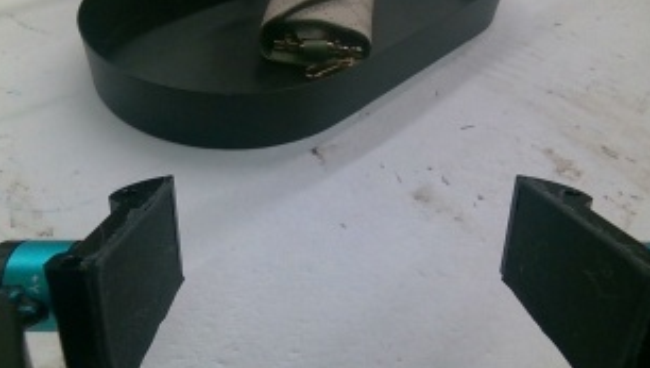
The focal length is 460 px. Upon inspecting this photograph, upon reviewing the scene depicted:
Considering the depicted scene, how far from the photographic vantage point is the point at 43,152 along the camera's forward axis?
0.637ft

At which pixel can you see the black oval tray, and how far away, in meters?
(170, 105), 0.193 meters

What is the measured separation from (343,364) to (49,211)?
0.409 ft

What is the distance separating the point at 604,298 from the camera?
7.8 centimetres

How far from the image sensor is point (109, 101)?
0.21 metres

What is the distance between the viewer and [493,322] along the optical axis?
16.0cm

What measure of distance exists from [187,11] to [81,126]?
11.7cm

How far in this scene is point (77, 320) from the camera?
67 millimetres

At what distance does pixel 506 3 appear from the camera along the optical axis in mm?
352

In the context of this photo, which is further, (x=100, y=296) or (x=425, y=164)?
(x=425, y=164)

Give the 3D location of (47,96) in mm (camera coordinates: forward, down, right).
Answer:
(222, -43, -137)

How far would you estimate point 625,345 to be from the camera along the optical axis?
0.07m

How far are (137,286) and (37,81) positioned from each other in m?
0.20

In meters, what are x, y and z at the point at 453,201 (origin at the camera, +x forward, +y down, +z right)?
(0.199, 0.007, 0.054)

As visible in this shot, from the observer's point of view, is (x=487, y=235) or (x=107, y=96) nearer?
(x=487, y=235)

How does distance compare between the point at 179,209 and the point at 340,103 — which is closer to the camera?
the point at 179,209

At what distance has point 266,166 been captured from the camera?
20.2 centimetres

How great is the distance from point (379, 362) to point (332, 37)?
6.79 inches
